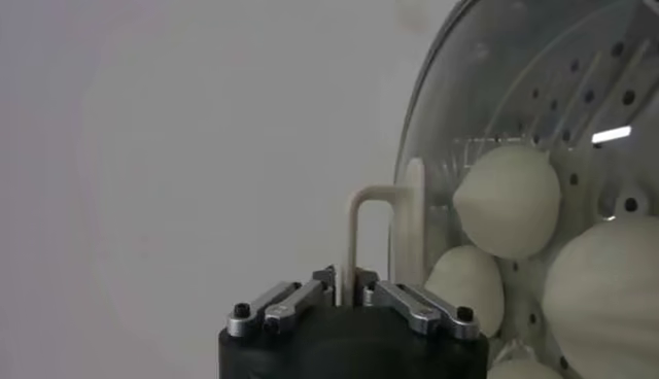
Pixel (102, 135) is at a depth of 496 mm.
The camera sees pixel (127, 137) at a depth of 497 mm.
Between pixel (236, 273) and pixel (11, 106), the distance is 411 mm.
